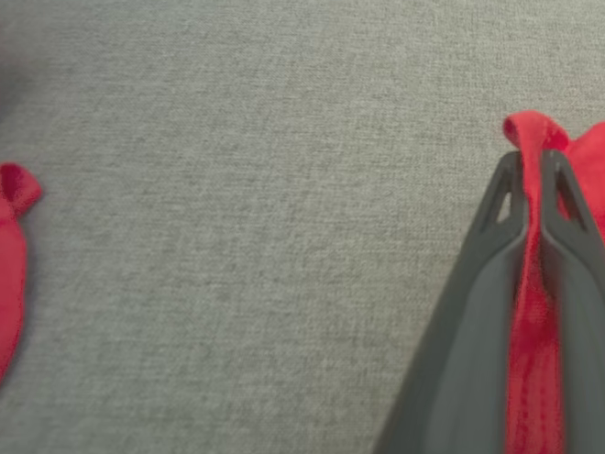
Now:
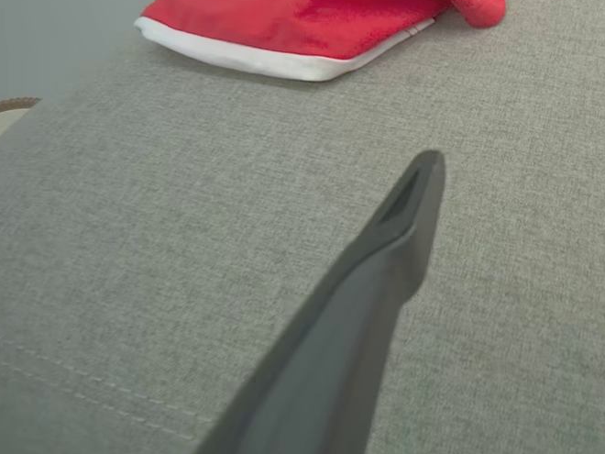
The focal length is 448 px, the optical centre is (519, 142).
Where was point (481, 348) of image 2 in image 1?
out of view
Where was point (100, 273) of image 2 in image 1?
out of view
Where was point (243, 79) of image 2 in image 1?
out of view
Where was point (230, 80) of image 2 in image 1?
out of view
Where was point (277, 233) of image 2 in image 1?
out of view
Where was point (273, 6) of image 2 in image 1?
out of view
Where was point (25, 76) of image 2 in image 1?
out of view
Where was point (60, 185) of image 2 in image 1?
out of view
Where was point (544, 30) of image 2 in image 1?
[110, 395]
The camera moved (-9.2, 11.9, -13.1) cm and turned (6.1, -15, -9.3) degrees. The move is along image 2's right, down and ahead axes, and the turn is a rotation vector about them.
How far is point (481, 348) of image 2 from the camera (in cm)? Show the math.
In image 1: out of view, so can't triangulate
Depth by eye ≈ 14.8 cm
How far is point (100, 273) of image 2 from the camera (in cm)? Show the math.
In image 1: out of view, so can't triangulate
Depth by eye ≈ 16.1 cm
